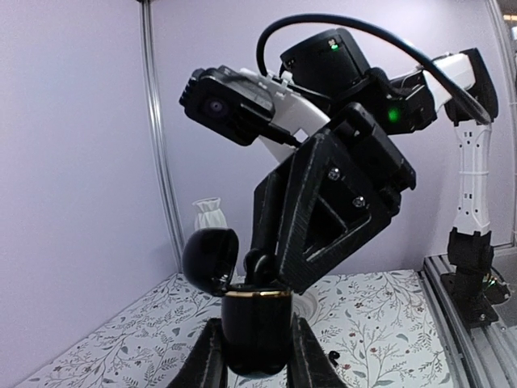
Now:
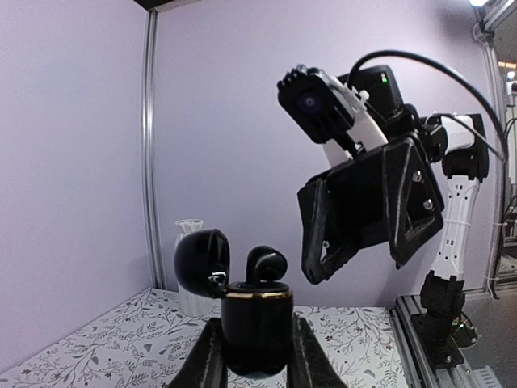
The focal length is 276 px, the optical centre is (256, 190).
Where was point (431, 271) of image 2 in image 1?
[454, 228]
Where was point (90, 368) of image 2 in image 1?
[120, 357]
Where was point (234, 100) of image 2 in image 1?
hidden
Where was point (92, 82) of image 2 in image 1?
[93, 78]
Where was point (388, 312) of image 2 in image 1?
[417, 274]
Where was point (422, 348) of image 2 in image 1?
[454, 308]
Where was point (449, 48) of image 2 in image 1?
out of view
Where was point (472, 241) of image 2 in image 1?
[496, 194]
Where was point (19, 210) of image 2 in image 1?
[36, 210]
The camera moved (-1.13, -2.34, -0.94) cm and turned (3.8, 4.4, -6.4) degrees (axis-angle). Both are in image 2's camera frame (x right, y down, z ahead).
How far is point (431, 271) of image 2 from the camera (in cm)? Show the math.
Same point in image 1: (454, 228)
Lens distortion: too large to triangulate
Depth by eye ≈ 42.5 cm
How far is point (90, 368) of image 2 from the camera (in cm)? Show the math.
Same point in image 1: (120, 357)
Lens distortion: too large to triangulate
Depth by eye ≈ 38.6 cm
